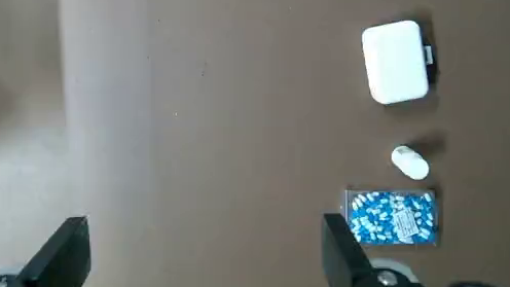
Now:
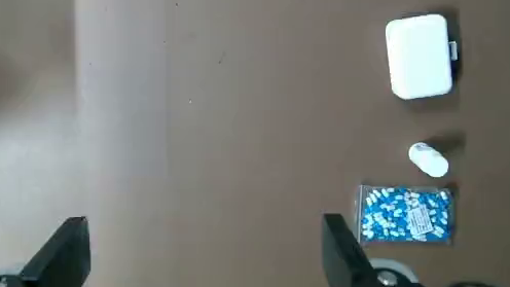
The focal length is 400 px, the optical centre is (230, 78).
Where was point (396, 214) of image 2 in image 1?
[382, 218]
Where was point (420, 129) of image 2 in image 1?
[400, 132]
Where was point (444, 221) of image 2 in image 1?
[430, 223]
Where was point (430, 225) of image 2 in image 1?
[416, 228]
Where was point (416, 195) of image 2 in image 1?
[401, 198]
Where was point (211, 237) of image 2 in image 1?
[201, 247]
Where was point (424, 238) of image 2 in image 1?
[410, 240]
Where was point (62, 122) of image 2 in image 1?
[51, 139]
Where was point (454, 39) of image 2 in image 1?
[429, 44]
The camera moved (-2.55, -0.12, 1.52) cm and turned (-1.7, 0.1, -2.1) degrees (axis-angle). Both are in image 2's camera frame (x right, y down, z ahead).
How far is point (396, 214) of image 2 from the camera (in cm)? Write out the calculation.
Same point in image 1: (382, 218)
Lens distortion: small
Corrected for the turn = (382, 218) rotated by (1.7, -0.1, 2.1) degrees = (375, 210)
Parallax in x = 375 − 396 = -21 px
Pixels from centre = 375 − 230 = 145 px
Depth = (focal length × move right − pixels from centre × move ahead) ÷ parallax = (400 × (-2.55) − 145 × 1.52) ÷ (-21) = (-1020 − 220.4) ÷ (-21) = -1240.4 ÷ (-21) = 59.1 cm
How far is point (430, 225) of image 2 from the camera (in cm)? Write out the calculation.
Same point in image 1: (416, 228)
Lens distortion: small
Corrected for the turn = (416, 228) rotated by (1.7, -0.1, 2.1) degrees = (408, 221)
Parallax in x = 408 − 430 = -22 px
Pixels from centre = 408 − 230 = 178 px
Depth = (focal length × move right − pixels from centre × move ahead) ÷ parallax = (400 × (-2.55) − 178 × 1.52) ÷ (-22) = (-1020 − 270.56) ÷ (-22) = -1290.56 ÷ (-22) = 58.7 cm
